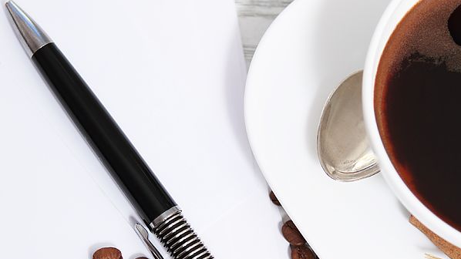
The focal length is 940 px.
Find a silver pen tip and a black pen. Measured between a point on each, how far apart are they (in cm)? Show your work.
Silver pen tip: at (27, 29), depth ≈ 30.0 cm
Black pen: at (144, 192), depth ≈ 29.9 cm
Difference across the image ≈ 6.4 cm
Depth difference = 30.0 − 29.9 = 0.1 cm
Total distance = √(difference across the image² + depth difference²) = √(6.4² + 0.1²) = 6.4 cm
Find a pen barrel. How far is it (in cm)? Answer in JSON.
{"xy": [104, 134], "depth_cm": 29.8}
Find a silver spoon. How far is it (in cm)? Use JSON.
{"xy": [345, 134], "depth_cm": 28.3}
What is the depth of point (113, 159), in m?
0.299
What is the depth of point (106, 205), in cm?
30.8
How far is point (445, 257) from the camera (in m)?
0.292
